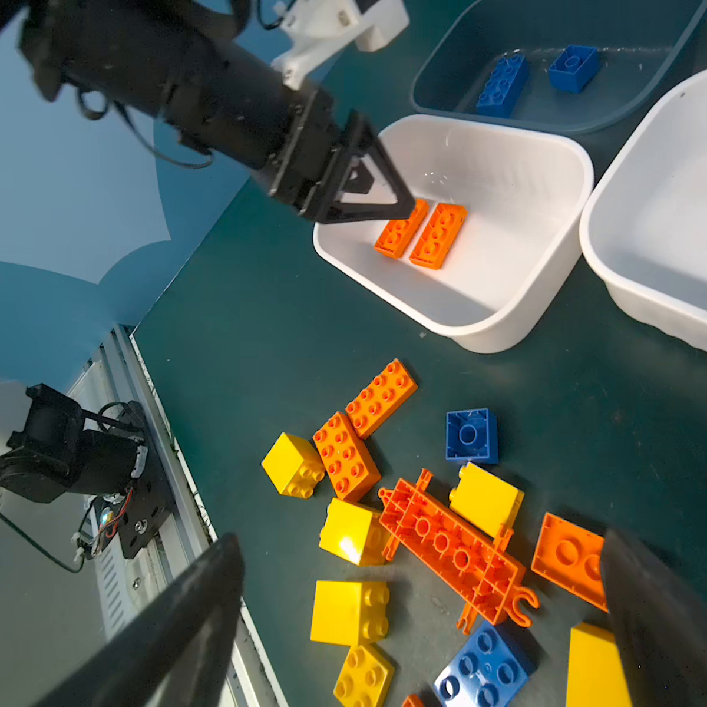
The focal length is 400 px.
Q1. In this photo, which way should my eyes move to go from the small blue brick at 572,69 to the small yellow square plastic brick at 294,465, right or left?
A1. left

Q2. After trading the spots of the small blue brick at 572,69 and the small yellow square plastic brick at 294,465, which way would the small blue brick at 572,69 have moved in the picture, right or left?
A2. left

